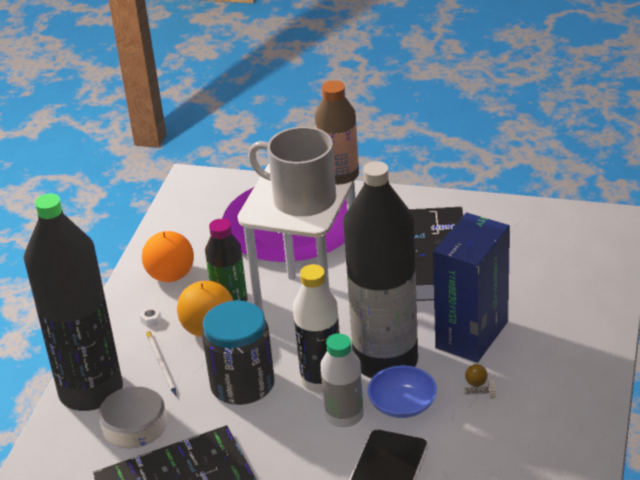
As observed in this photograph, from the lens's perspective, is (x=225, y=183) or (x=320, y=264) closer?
(x=320, y=264)

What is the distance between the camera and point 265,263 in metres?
2.077

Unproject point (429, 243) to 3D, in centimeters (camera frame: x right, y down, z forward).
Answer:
(15.8, 0.5, 204.1)

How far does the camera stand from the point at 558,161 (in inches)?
134.30

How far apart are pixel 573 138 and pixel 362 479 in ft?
6.349

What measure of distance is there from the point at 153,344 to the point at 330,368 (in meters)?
0.308

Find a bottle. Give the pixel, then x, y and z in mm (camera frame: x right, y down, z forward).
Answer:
(342, 383), at (28, 178, 1754)

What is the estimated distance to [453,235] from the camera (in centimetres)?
182.6

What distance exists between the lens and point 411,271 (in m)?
1.779

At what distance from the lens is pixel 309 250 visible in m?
2.077

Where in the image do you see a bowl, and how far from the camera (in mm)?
(402,391), 1840 mm

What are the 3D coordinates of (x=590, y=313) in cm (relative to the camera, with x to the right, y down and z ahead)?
(37.2, 10.1, 194.2)

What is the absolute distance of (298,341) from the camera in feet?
5.967

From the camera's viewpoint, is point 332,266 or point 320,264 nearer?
point 320,264

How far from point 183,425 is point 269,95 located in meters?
2.014

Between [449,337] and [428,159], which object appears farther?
[428,159]

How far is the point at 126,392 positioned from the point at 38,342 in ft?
4.054

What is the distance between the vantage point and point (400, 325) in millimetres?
1812

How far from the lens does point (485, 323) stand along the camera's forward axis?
186.0 centimetres
